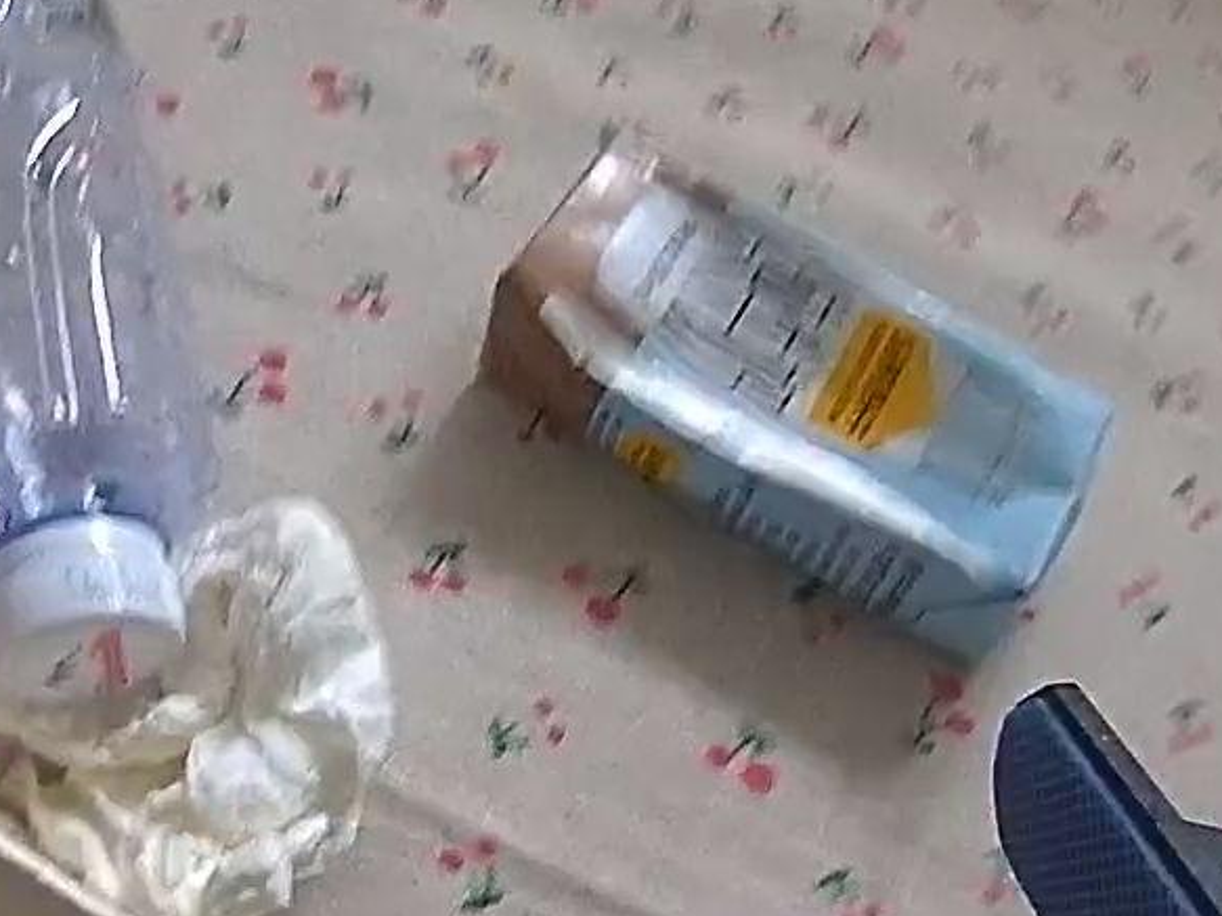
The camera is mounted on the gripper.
**Question:** Which horizontal direction does the bottle take toward the carton seen at column 795, row 407 in this image, right or left?
A: left B: right
**Answer:** B

**Question:** The bottle is the goal: which vertical direction on screen gets the carton seen at column 795, row 407 there?
A: down B: up
**Answer:** B

